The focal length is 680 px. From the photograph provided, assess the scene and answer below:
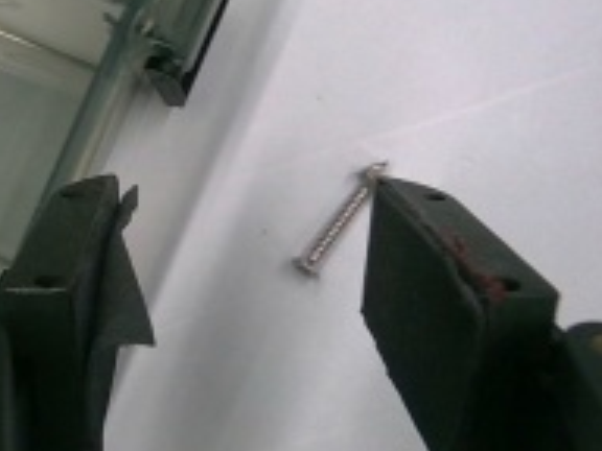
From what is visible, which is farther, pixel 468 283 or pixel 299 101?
pixel 299 101

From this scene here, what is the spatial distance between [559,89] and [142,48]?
0.10 meters

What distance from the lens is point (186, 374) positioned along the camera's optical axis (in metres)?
0.14

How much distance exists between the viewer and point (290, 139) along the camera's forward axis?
150 millimetres

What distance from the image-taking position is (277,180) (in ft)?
0.49

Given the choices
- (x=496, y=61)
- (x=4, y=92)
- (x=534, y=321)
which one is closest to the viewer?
(x=534, y=321)

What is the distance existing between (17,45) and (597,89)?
0.13 m

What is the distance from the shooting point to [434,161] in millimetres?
155

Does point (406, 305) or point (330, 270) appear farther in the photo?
point (330, 270)

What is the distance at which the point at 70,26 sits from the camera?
0.12m

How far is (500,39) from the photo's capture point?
15.9 centimetres

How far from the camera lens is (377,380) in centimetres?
15.0

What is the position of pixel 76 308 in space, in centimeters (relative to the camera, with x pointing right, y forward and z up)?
(-2.4, 7.1, -0.9)

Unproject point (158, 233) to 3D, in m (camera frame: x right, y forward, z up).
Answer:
(-0.031, 0.144, -0.002)

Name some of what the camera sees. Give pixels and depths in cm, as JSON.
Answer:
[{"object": "screw", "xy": [337, 223], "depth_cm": 14.9}]

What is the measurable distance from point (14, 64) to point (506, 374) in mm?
116

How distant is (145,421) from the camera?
0.463 feet
